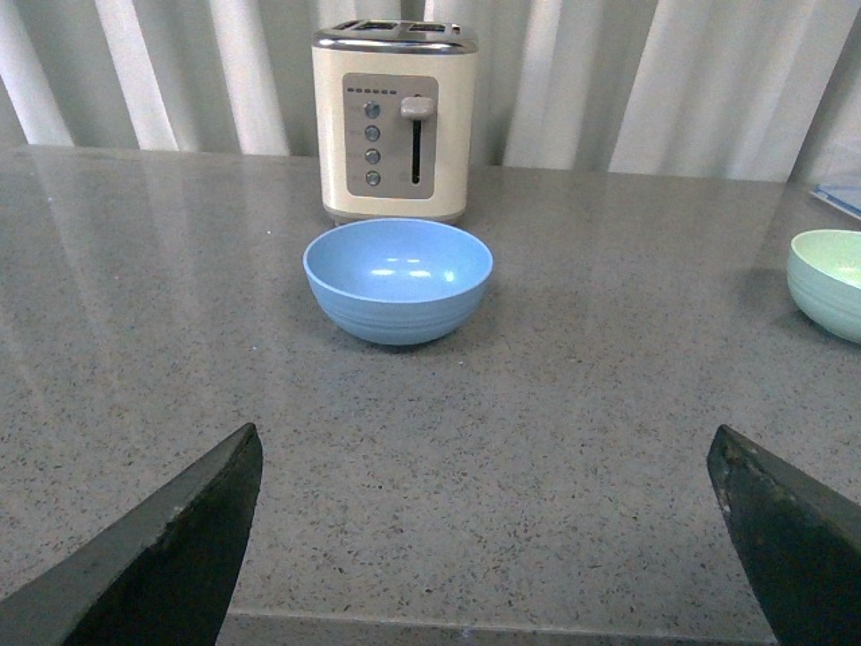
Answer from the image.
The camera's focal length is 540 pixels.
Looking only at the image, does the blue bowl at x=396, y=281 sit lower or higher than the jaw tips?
higher
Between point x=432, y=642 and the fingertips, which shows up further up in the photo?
the fingertips
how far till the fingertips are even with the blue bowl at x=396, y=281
about 323mm
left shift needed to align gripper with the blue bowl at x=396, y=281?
yes
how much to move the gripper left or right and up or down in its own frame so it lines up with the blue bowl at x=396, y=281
left 36mm, down 116mm
